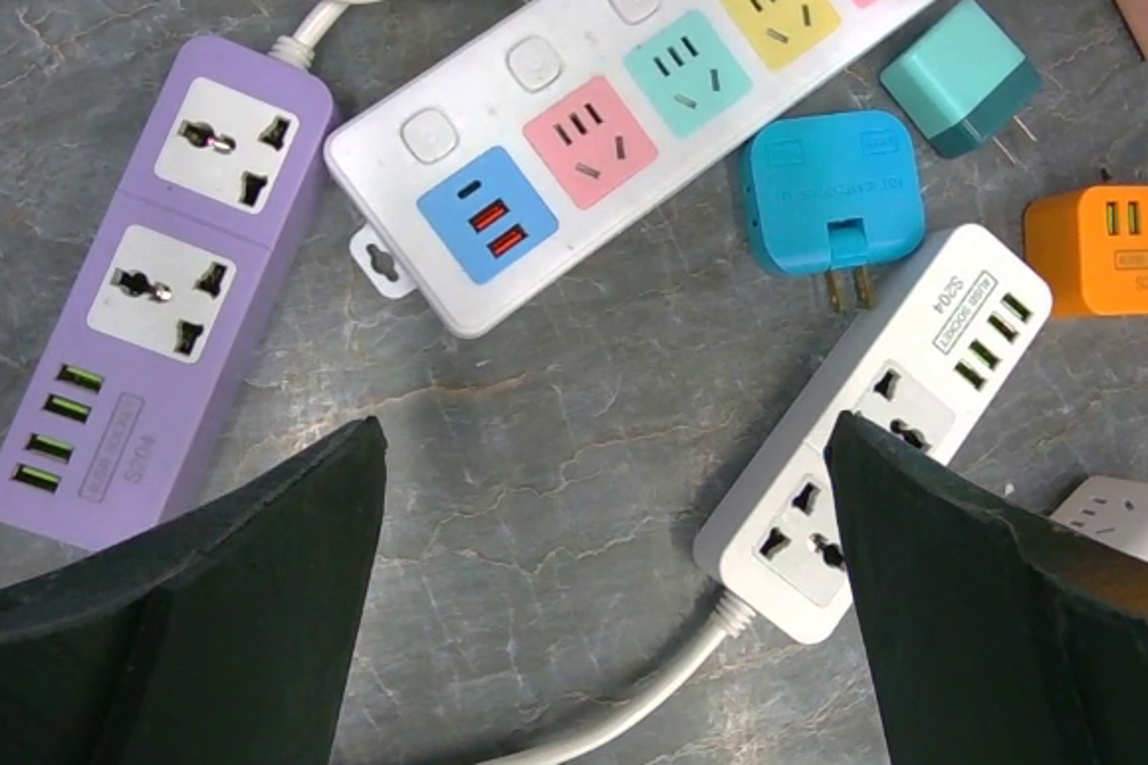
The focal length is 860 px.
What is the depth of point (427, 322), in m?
0.30
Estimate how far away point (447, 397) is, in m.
0.30
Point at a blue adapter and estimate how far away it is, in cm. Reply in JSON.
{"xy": [831, 187], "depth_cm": 31.3}
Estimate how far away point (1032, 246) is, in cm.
33.9
